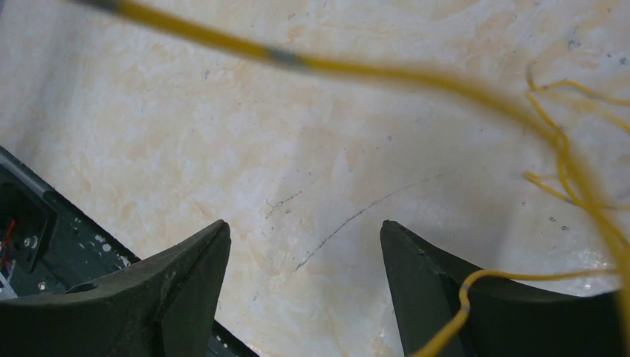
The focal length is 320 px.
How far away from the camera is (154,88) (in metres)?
0.293

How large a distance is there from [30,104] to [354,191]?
470mm

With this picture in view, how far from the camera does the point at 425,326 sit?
93 millimetres

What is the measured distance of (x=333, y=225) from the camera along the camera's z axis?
192 millimetres

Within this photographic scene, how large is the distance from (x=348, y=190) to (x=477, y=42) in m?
0.104

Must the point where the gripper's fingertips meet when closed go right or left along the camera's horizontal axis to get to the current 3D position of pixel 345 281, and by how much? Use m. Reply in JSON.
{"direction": "right", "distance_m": 0.021}

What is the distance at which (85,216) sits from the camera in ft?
1.074

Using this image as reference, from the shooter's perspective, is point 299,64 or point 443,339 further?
point 299,64

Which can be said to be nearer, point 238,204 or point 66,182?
point 238,204

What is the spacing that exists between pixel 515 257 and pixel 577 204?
0.034m

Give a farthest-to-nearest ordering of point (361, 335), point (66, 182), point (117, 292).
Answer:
point (66, 182) → point (361, 335) → point (117, 292)

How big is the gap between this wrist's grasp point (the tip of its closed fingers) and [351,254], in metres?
0.048

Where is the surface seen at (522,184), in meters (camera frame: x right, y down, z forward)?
(0.097, 0.002, 0.149)

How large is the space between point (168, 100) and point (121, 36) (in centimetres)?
12.0

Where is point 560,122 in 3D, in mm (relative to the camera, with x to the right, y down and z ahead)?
(112, -27, 145)

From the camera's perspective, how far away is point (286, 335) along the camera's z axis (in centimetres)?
19.8

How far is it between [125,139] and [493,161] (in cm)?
30.8

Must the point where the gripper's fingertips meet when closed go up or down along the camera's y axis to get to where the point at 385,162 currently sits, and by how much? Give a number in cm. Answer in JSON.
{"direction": "up", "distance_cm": 3.1}

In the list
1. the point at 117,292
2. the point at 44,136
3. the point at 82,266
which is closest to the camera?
the point at 117,292

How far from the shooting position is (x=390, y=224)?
13.7 centimetres

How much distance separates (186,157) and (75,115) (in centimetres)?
19.8

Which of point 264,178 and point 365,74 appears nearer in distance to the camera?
point 365,74

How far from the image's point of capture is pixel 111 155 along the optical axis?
1.027 feet

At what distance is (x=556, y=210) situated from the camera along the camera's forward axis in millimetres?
141

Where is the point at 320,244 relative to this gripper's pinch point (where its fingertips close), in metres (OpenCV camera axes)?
(0.007, 0.018, 0.045)

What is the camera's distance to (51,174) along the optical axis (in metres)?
0.366

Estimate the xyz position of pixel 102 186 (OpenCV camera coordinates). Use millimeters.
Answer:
(-210, 5, 314)
